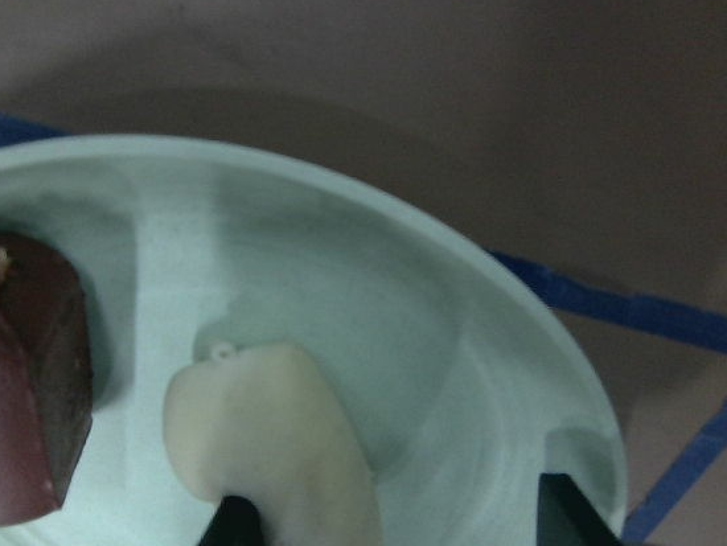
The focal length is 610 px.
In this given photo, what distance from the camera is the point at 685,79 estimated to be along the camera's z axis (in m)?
0.12

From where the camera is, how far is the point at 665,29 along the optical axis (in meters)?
0.11

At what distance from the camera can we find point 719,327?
14.6 centimetres

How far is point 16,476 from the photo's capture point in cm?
12.6

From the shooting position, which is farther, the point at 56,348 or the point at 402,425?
the point at 402,425

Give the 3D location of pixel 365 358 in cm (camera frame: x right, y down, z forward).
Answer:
(0.0, 2.1, 15.1)

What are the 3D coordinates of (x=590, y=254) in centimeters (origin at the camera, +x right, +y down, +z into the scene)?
(5.0, -0.4, 13.7)

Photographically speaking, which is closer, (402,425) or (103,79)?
(103,79)

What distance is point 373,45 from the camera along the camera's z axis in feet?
0.38

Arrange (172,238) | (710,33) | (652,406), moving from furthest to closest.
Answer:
1. (652,406)
2. (172,238)
3. (710,33)

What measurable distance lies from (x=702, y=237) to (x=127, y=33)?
0.12 meters

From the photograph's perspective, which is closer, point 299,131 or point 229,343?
point 299,131

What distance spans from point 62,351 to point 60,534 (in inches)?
3.77

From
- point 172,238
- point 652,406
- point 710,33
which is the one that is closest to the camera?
point 710,33

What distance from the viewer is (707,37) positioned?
0.11 meters

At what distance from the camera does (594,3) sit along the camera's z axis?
11.1 cm

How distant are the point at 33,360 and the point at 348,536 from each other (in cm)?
8.0

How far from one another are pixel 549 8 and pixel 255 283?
0.269 ft

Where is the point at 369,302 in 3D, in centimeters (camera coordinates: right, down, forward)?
(0.1, 0.7, 14.2)

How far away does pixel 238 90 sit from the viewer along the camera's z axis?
0.12 m

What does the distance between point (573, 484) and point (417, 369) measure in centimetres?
4.5

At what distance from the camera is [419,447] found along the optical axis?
166mm
